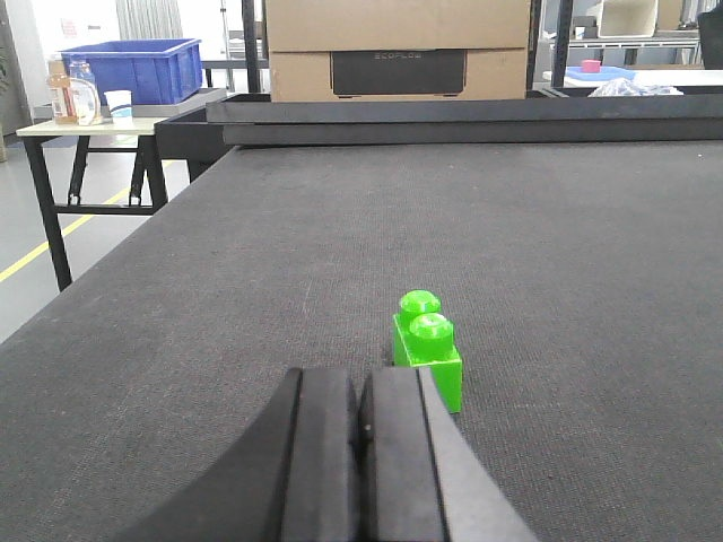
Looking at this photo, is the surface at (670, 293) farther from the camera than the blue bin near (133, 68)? No
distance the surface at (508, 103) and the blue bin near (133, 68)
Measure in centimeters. Around 110.0 centimeters
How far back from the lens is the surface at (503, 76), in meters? Around 0.985 meters
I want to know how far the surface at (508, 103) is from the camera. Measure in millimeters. Around 975 millimeters
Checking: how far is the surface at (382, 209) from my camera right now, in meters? Around 0.692 meters
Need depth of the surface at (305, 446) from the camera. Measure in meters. Around 0.085 meters
